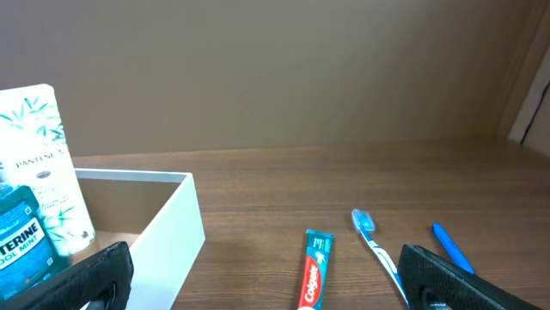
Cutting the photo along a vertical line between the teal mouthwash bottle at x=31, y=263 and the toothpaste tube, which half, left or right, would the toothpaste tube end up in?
Right.
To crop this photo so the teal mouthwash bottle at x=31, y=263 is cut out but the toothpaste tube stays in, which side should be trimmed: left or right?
Left.
